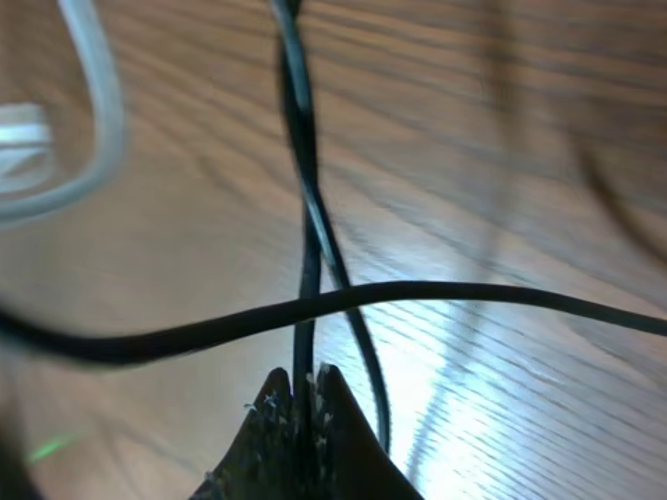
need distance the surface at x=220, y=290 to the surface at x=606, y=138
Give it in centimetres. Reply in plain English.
18.2 cm or so.
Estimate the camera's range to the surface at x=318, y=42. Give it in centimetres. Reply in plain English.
I'd say 18.4 cm.
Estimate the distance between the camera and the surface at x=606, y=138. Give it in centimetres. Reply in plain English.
About 14.3 cm from the camera.
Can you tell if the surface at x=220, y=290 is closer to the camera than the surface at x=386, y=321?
no
